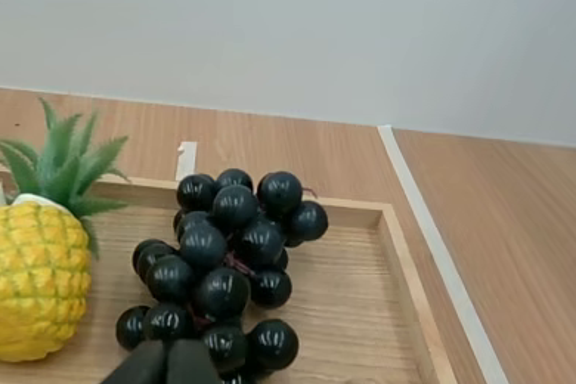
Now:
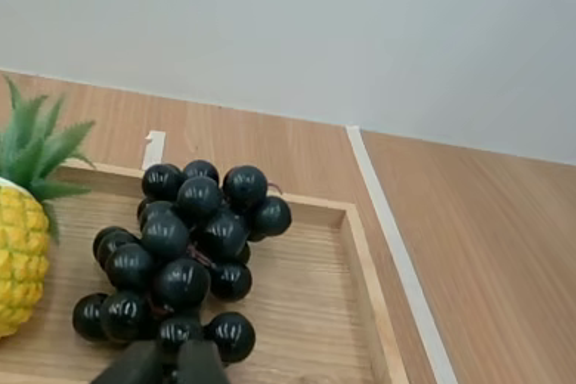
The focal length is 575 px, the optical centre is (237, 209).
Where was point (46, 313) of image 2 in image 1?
[90, 328]
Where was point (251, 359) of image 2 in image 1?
[296, 365]
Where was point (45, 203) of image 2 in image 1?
[83, 219]
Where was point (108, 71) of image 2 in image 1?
[137, 86]
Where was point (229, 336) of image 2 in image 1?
[272, 343]
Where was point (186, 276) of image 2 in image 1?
[226, 285]
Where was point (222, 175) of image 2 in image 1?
[256, 182]
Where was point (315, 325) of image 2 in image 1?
[357, 328]
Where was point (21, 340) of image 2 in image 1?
[67, 355]
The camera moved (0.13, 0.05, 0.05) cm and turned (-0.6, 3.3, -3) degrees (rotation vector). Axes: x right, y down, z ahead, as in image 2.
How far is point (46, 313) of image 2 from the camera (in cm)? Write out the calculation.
Same point in image 1: (90, 328)
Lens distortion: small
With the camera's turn undone = (90, 328) rotated by (0.6, -3.3, 3) degrees = (48, 315)
Disparity in x = 48 − 46 = 2 px, too small to triangulate
Depth by eye ≈ 26.4 cm
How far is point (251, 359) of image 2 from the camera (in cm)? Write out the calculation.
Same point in image 1: (296, 365)
Lens distortion: small
With the camera's turn undone = (296, 365) rotated by (0.6, -3.3, 3) degrees = (255, 360)
Disparity in x = 255 − 251 = 4 px, too small to triangulate
Depth by eye ≈ 26.5 cm
